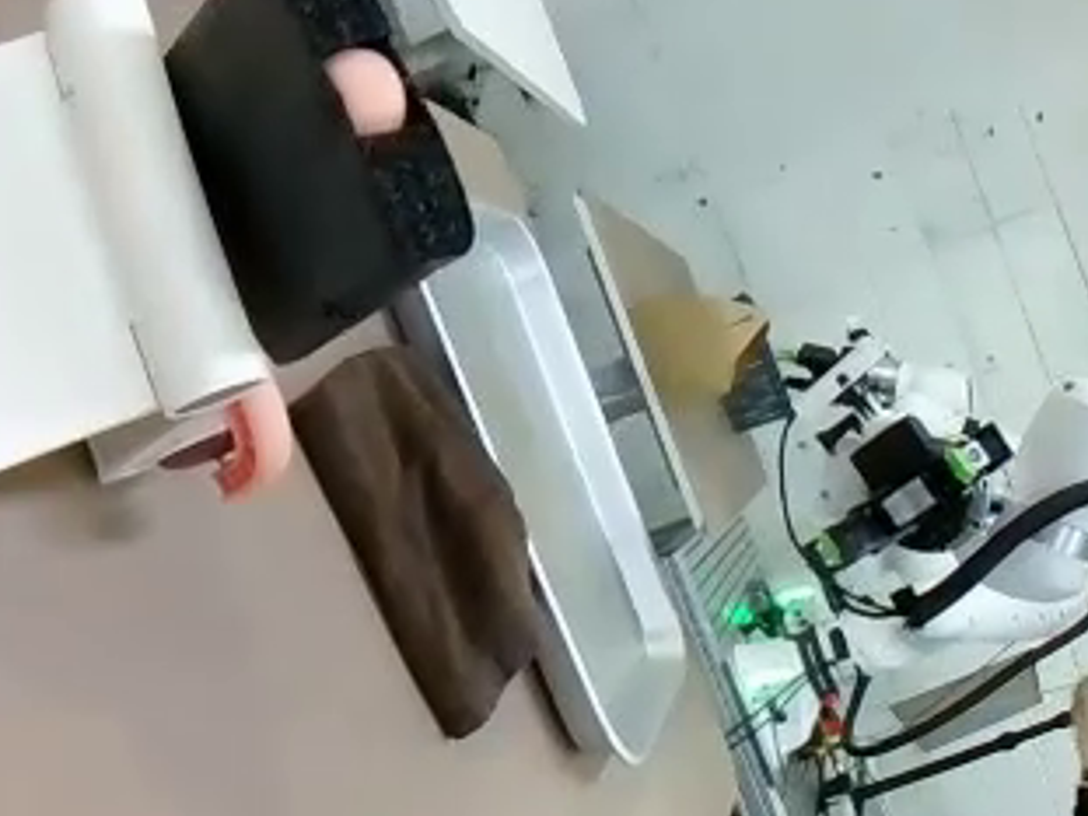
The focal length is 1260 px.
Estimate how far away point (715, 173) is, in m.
4.11
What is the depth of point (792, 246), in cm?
409.5
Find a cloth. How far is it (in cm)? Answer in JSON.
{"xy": [418, 495], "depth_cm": 56.9}
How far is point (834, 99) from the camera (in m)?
4.02
